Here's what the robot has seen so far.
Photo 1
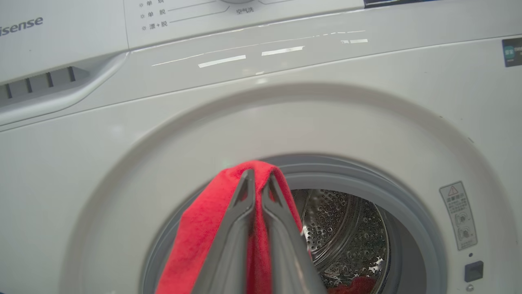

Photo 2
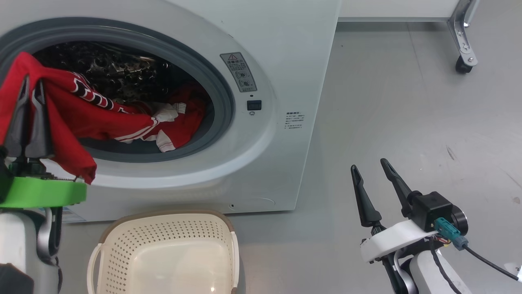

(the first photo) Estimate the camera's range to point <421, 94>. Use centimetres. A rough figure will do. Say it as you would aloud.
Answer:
sixteen centimetres
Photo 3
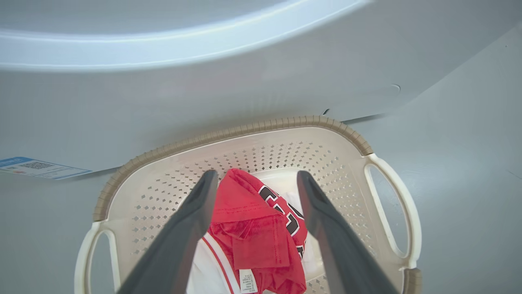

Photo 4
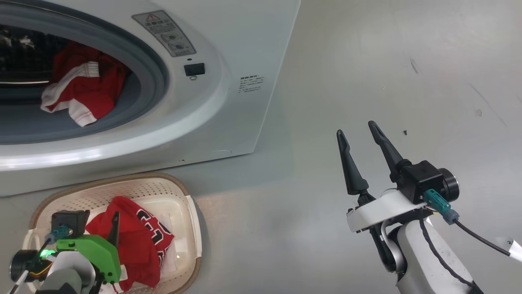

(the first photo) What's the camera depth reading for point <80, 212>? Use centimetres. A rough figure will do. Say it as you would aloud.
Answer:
sixteen centimetres
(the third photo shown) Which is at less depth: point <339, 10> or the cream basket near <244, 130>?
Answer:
point <339, 10>
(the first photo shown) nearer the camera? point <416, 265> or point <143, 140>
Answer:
point <143, 140>
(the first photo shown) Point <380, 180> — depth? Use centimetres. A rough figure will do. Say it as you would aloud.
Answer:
seventeen centimetres
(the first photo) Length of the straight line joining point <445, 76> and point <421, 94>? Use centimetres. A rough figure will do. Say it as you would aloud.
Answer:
three centimetres
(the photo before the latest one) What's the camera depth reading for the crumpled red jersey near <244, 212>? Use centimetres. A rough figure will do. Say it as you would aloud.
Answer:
twenty-five centimetres
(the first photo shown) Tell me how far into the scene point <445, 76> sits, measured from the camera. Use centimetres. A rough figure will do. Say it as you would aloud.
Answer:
sixteen centimetres
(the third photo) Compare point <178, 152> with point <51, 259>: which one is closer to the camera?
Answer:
point <178, 152>
